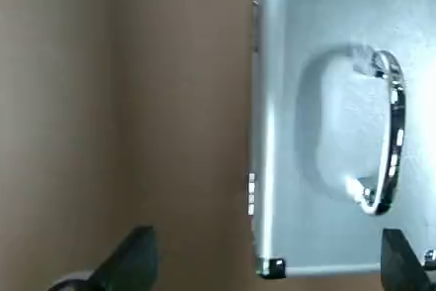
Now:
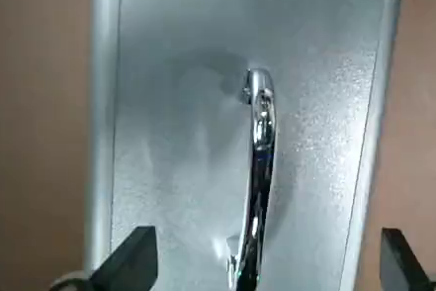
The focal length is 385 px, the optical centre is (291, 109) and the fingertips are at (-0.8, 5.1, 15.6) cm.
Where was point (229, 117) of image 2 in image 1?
[358, 88]
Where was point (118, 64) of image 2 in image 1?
[283, 55]
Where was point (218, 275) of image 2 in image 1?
[350, 206]
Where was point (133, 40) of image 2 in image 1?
[293, 37]
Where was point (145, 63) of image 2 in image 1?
[301, 53]
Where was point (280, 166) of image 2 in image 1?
[406, 122]
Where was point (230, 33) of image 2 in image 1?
[359, 26]
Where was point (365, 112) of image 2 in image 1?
out of view
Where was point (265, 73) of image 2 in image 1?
[389, 54]
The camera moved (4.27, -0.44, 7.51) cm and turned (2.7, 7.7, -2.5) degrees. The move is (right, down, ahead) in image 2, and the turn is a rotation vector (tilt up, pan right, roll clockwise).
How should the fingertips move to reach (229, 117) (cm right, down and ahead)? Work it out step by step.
Same point in image 1: (358, 88)
Lens distortion: small
Corrected for the turn = (358, 88) rotated by (-2.7, -7.7, 2.5) degrees = (306, 108)
Disparity in x = 306 - 229 = 77 px
Pixels from centre = 306 - 291 = 15 px
Depth = (focal length * move right - pixels from centre * move ahead) / disparity = (385 * 4.27 - 15 * 7.51) / 77 = (1643.95 - 112.65) / 77 = 1531.3 / 77 = 19.9 cm
Right of the camera = (x - centre x) * depth / focal length = (229 - 291) * 19.9 / 385 = -3.2 cm
Down from the camera = (y - centre y) * depth / focal length = (117 - 109) * 19.9 / 385 = 0.4 cm
Offset = (right, down, depth) - fingertips = (-3.2, 0.4, 19.9) - (-0.8, 5.1, 15.6) = (-2.4, -4.7, 4.3) cm
Would closing now pinch that exact spot? no
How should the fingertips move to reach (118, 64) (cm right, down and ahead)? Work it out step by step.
Same point in image 1: (283, 55)
Lens distortion: small
Corrected for the turn = (283, 55) rotated by (-2.7, -7.7, 2.5) degrees = (233, 71)
Disparity in x = 233 - 118 = 115 px
Pixels from centre = 233 - 291 = -58 px
Depth = (focal length * move right - pixels from centre * move ahead) / disparity = (385 * 4.27 - (-58) * 7.51) / 115 = (1643.95 - (-435.58)) / 115 = 2079.53 / 115 = 18.1 cm
Right of the camera = (x - centre x) * depth / focal length = (118 - 291) * 18.1 / 385 = -8.1 cm
Down from the camera = (y - centre y) * depth / focal length = (64 - 109) * 18.1 / 385 = -2.1 cm
Offset = (right, down, depth) - fingertips = (-8.1, -2.1, 18.1) - (-0.8, 5.1, 15.6) = (-7.3, -7.2, 2.5) cm
Would closing now pinch that exact spot? no
